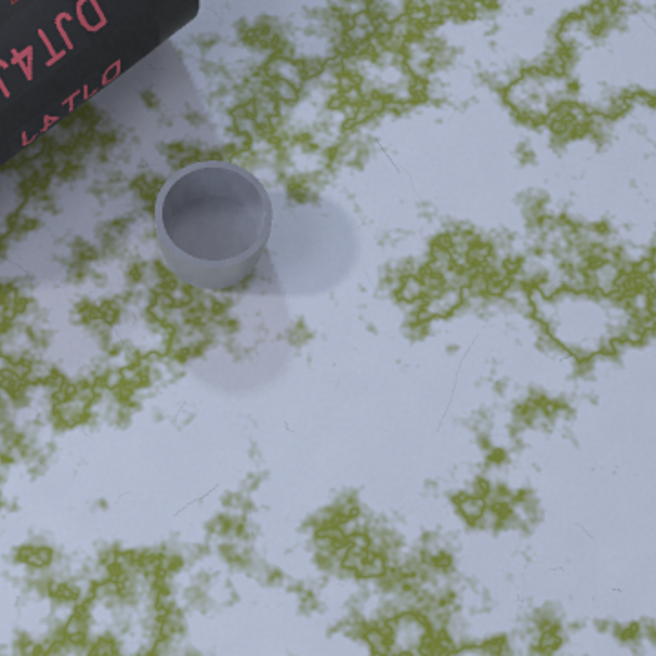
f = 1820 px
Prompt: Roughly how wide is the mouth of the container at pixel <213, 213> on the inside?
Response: roughly 0.03m

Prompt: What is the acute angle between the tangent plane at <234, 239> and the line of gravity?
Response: roughly 90 degrees

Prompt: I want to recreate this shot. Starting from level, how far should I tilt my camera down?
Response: roughly 68 degrees

